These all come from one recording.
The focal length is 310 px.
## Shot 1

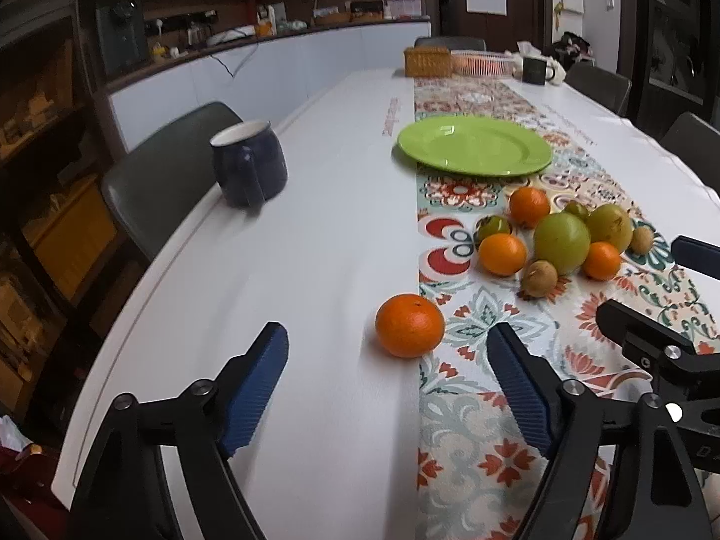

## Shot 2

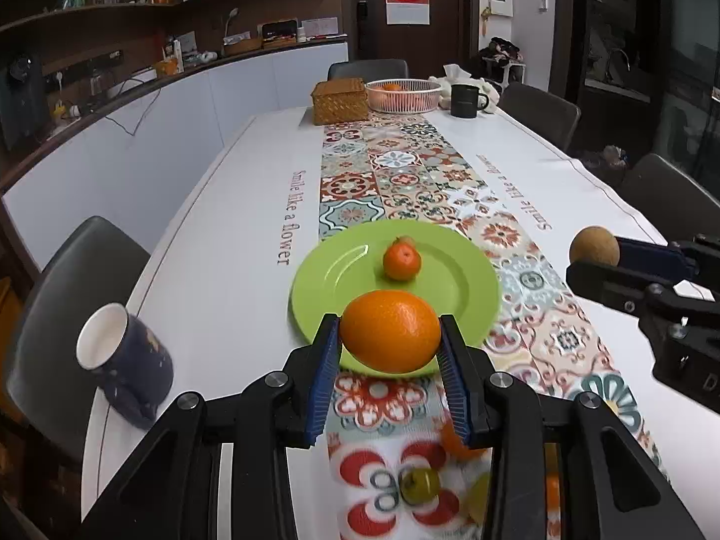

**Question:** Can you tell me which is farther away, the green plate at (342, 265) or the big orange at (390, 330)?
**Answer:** the green plate

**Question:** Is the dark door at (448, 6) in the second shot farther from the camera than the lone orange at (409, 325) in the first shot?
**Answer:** yes

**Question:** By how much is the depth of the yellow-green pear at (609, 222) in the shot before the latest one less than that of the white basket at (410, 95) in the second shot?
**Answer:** 610mm

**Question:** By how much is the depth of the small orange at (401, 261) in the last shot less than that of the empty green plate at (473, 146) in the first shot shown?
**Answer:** 96mm

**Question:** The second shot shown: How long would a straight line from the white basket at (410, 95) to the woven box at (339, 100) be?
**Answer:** ~207mm

